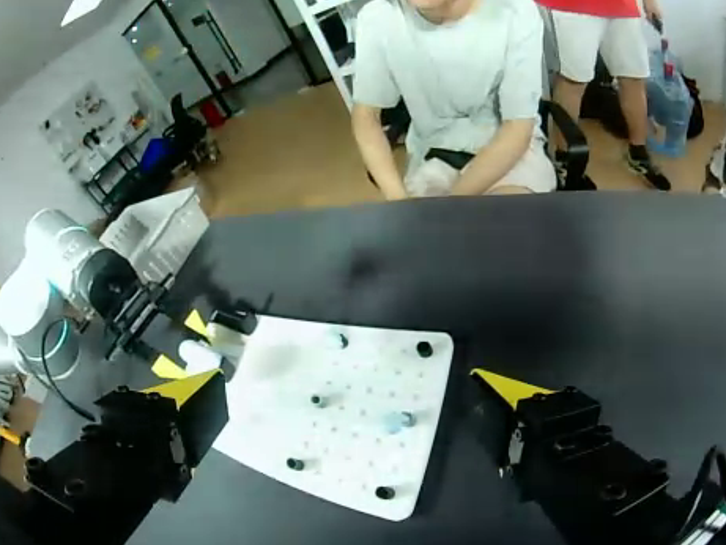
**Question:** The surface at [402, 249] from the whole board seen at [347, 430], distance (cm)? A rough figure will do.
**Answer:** 20 centimetres

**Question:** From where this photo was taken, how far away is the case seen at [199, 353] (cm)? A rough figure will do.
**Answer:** 30 centimetres

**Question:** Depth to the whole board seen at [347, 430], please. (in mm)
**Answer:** 252 millimetres

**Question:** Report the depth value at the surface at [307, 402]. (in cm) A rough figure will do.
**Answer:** 28 centimetres

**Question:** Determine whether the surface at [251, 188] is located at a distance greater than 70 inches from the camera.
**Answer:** yep

